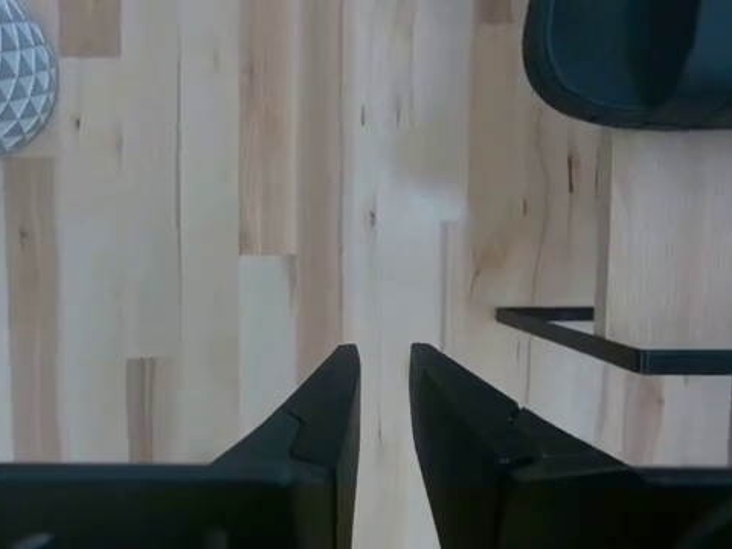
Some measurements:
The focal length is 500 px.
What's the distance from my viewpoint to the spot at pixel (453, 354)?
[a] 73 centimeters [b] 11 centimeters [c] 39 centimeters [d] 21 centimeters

c

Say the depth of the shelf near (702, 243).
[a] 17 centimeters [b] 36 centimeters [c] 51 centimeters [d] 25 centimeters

d

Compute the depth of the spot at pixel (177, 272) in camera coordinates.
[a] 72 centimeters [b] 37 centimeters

b

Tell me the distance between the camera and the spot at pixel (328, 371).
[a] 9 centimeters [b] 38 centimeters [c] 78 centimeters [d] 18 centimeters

a

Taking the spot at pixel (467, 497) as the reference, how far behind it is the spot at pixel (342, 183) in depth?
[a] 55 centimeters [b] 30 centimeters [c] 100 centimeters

b

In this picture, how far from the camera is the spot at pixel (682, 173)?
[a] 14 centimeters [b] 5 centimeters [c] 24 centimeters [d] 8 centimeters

c

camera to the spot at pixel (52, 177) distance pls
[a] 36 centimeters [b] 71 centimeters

a

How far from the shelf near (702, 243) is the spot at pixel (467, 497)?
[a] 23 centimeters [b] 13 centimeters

a

